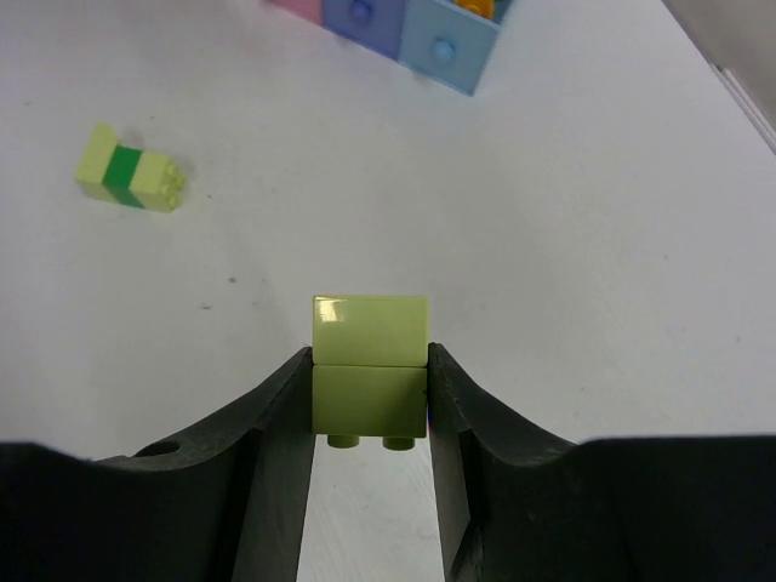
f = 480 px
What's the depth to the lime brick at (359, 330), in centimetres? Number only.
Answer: 13.1
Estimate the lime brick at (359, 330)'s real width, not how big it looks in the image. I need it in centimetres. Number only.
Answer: 1.9
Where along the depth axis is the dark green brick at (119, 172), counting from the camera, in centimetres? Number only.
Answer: 33.1
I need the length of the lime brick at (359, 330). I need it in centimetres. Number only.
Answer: 3.1
